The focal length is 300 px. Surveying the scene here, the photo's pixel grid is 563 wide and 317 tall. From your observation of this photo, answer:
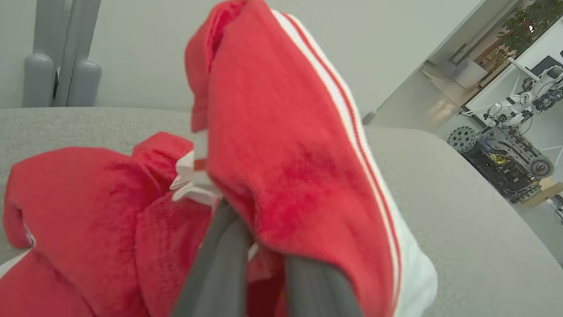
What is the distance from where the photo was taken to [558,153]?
3.051 metres

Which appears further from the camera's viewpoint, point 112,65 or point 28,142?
point 112,65

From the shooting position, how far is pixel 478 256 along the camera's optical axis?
1.605 ft

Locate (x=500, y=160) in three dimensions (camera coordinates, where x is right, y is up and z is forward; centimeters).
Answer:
(152.6, -1.1, 219.1)

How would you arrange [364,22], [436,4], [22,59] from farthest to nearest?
1. [436,4]
2. [364,22]
3. [22,59]

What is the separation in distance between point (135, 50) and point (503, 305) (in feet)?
2.284

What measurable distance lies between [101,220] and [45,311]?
4.6 cm

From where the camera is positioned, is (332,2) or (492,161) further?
(492,161)

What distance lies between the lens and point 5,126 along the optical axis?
0.710ft

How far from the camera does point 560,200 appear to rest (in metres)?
3.048

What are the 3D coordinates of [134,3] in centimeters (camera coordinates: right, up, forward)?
(-23.7, 25.0, 44.4)

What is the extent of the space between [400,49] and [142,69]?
0.742 m

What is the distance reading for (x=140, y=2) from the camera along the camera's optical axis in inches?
17.59

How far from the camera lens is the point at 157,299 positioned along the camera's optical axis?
12.9cm

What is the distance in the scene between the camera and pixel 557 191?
2.513m

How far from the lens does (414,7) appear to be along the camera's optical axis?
0.779m

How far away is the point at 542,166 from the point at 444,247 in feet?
7.261

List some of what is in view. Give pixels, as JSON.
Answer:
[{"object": "clothing", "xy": [293, 148]}]
